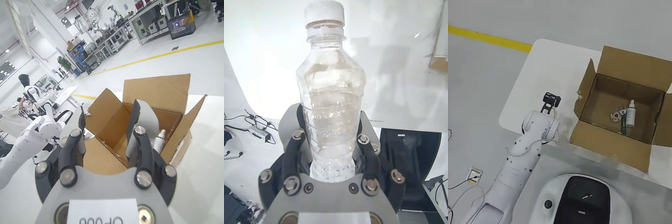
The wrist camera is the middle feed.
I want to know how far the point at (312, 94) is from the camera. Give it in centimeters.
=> 8.2 centimeters from the camera.
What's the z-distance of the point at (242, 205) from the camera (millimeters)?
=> 3937 millimeters.
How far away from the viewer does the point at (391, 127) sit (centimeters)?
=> Depth: 24.2 centimeters.
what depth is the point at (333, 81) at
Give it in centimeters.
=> Depth: 7.9 centimeters.
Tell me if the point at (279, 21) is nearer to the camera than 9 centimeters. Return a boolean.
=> false
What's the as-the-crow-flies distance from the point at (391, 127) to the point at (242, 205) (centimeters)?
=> That's roughly 688.3 centimeters.
